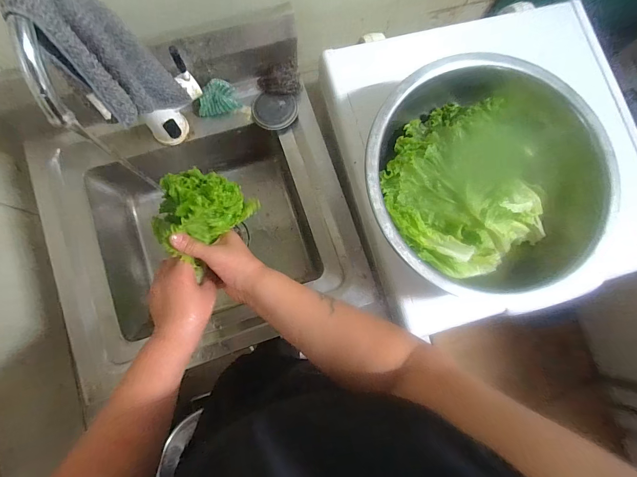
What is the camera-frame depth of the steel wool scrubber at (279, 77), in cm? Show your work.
Edges: (256, 81), (300, 81)
Physical span parallel to the image plane ~ 8.2 cm
Apparent span = 300 - 256 = 44 px
Focal length ~ 340 px
Distance from the camera = focal length * physical span / apparent span = 340 * 8.2 / 44 = 63.4 cm
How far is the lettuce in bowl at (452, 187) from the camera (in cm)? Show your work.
Edges: (418, 117), (494, 271)
Physical span parallel to the image plane ~ 26.6 cm
Apparent span = sqrt((494 - 418)**2 + (271 - 117)**2) = 172 px
Distance from the camera = focal length * physical span / apparent span = 340 * 26.6 / 172 = 52.6 cm
